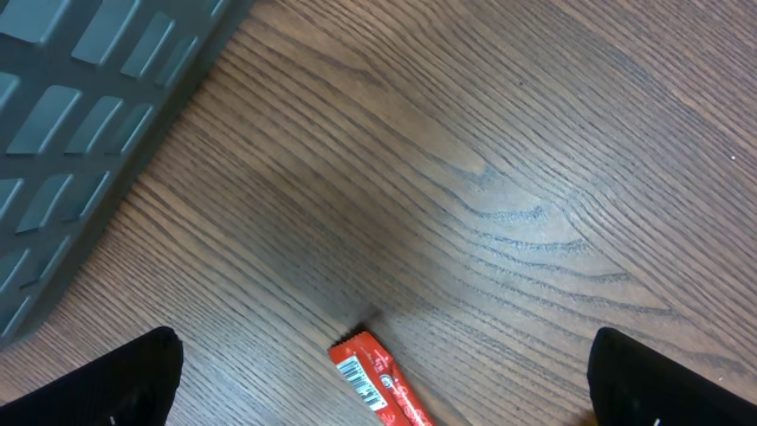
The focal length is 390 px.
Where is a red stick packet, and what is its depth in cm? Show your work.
Pixel: (363, 361)
Opposite edges: (364, 401), (399, 371)
Span in the image = √((399 − 364)² + (401 − 371)²) = 46 px
True span ≈ 2.6 cm
Distance = focal length × true span / span in the image = 390 × 2.6 / 46 = 22.0 cm
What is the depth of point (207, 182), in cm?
22.3
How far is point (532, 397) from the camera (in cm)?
22.7
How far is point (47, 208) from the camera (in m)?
0.160
